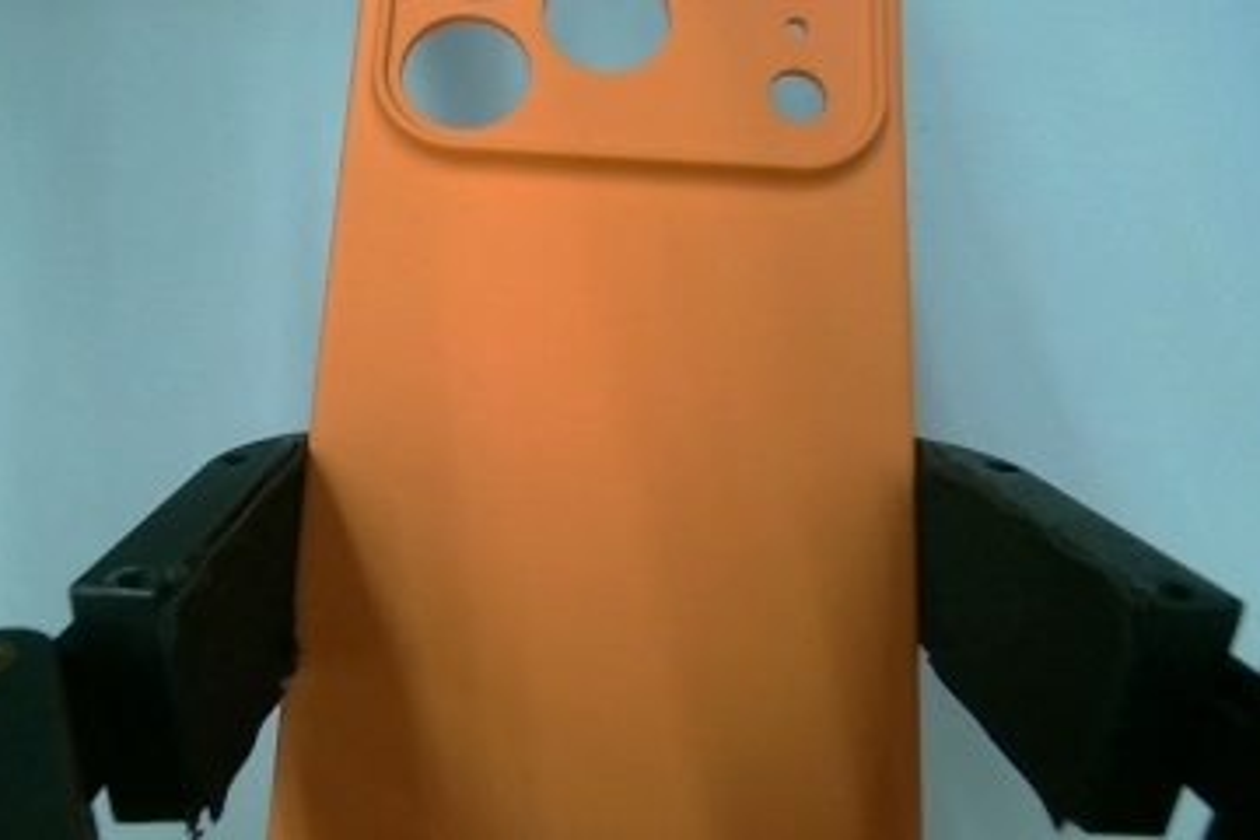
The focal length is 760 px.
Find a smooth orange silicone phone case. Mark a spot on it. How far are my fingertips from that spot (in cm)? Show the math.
Where the fingertips would meet: at (588, 463), depth: about 11.2 cm
Smooth orange silicone phone case: at (607, 572), depth: about 7.8 cm
Forward = object depth - fingertip depth = 7.8 - 11.2 = -3.4 cm
Right of the fingertips: about -0.1 cm
Down from the fingertips: about 0.9 cm
Straight-line distance = sqrt(forward^2 + right^2 + down^2) = sqrt((-3.4)^2 + (-0.1)^2 + 0.9^2) = 3.5 cm
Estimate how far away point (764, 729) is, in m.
0.076
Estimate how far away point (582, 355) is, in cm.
8.2
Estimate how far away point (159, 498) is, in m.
0.168
